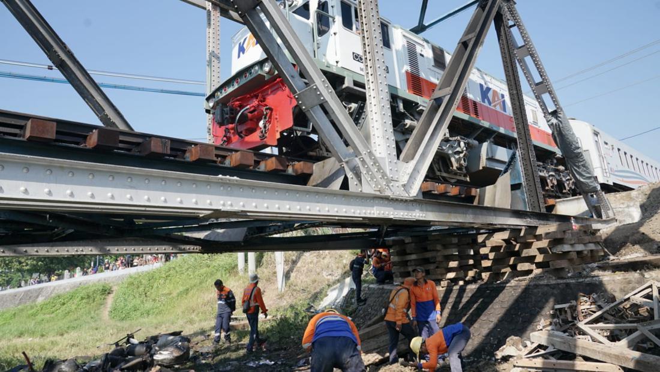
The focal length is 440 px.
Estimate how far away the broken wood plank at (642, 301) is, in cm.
572.7
